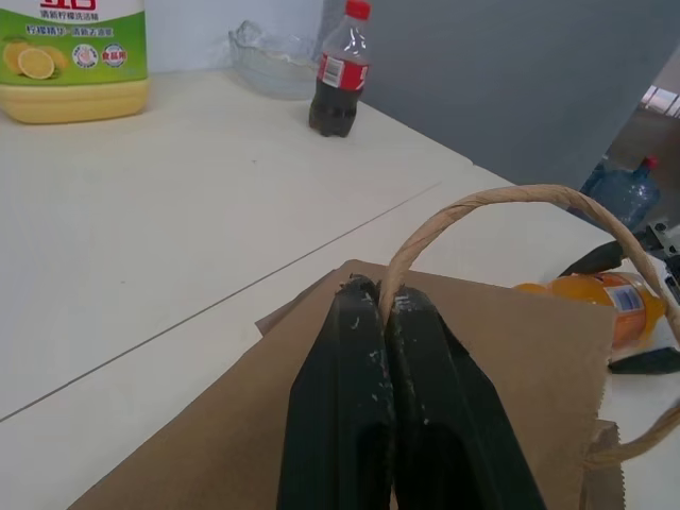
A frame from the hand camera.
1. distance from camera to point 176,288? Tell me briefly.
Point 176,288 has a depth from the camera of 293 mm.
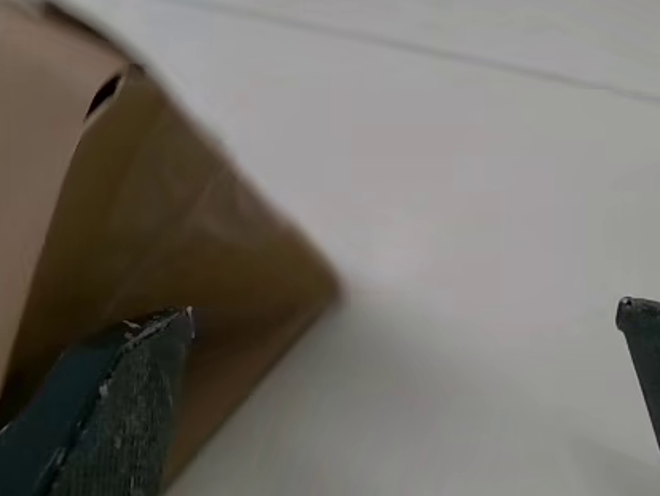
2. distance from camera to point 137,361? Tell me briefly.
Point 137,361 has a depth from the camera of 79 mm.
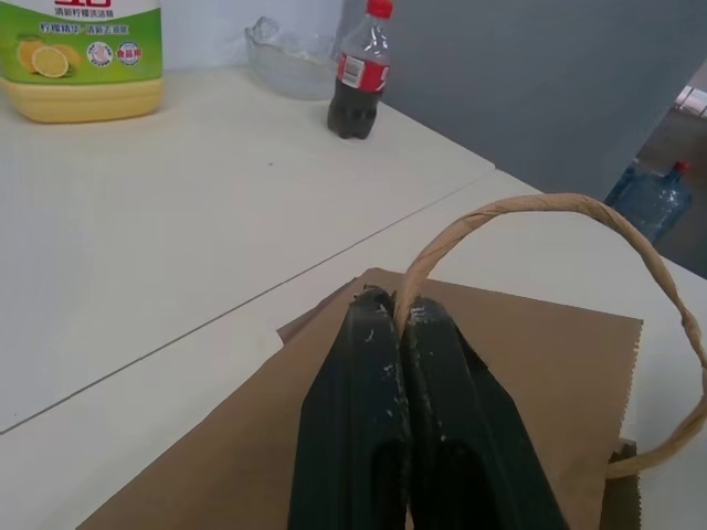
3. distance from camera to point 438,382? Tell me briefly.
Point 438,382 has a depth from the camera of 64 mm.
